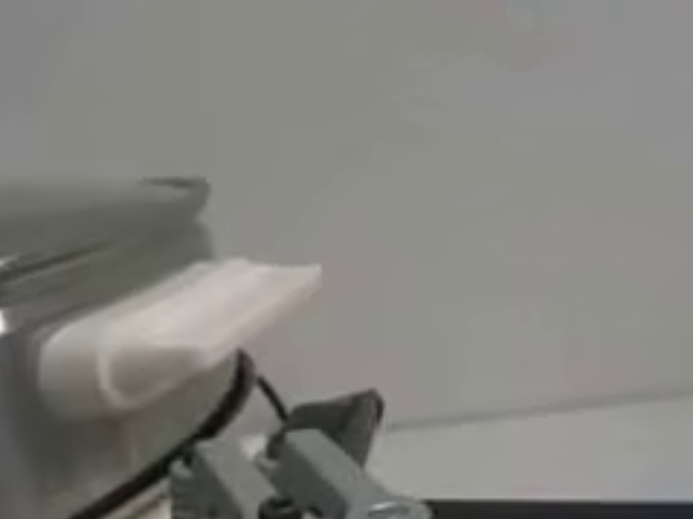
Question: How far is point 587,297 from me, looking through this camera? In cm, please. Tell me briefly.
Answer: Measured from the camera, point 587,297 is 62.9cm away.

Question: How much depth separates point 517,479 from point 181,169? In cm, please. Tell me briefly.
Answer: Relative to point 517,479, point 181,169 is further back by 12.2cm.

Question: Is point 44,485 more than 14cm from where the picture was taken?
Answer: Yep.

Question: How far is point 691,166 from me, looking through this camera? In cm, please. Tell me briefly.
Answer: Point 691,166 lies at roughly 58.7cm from the camera.

